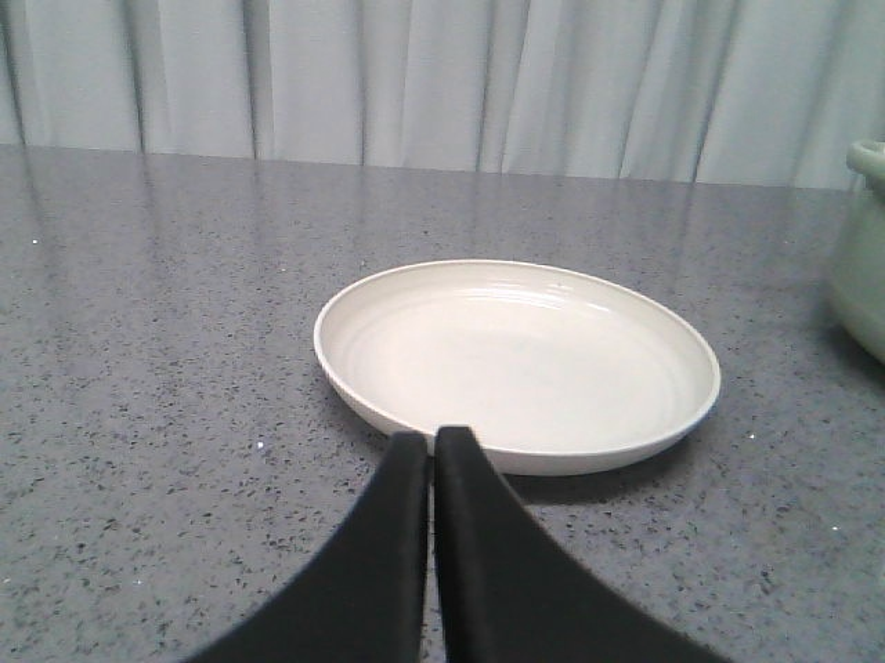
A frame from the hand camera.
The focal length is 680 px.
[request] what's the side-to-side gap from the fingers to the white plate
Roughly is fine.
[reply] 8 cm right.
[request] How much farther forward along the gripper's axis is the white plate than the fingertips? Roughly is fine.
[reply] About 21 cm.
